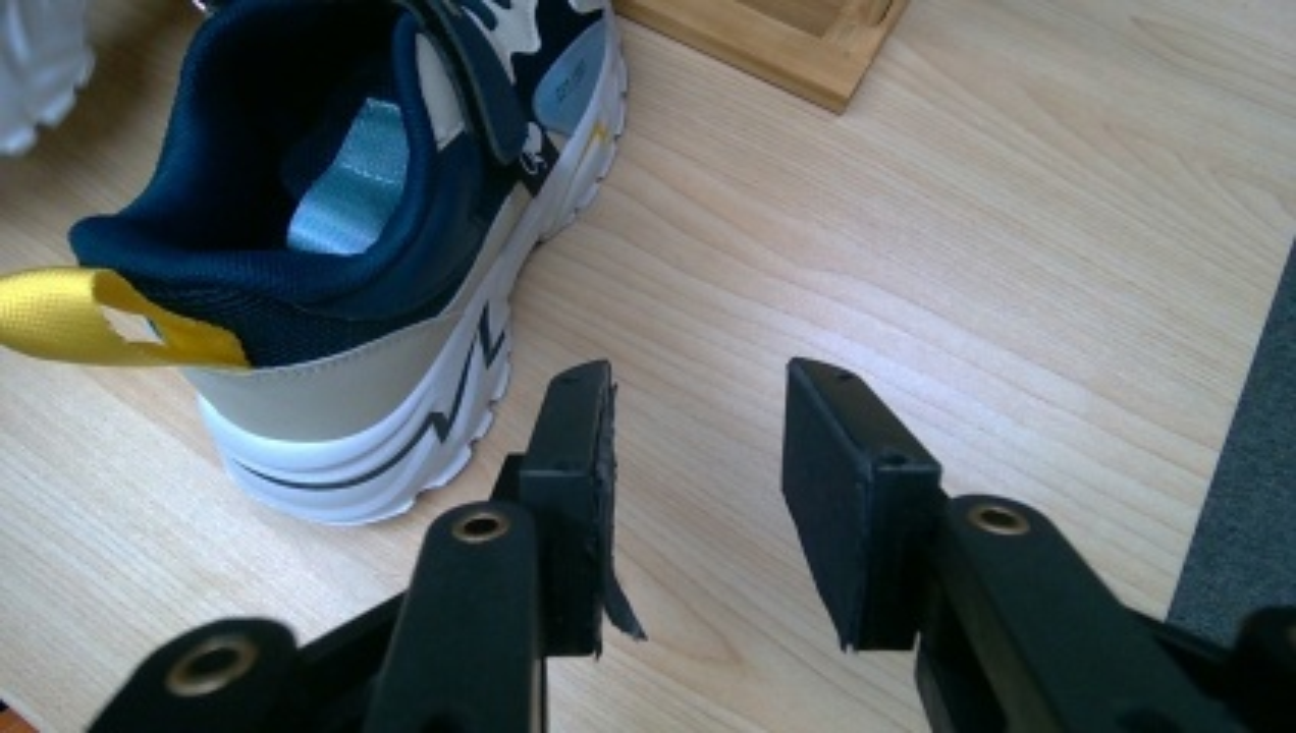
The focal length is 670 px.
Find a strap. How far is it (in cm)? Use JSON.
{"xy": [56, 328], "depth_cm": 10.5}
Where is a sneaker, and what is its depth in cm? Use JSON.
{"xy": [389, 148], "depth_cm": 18.1}
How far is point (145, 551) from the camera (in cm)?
20.4
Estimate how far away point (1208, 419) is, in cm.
21.4
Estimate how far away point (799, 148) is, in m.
0.248
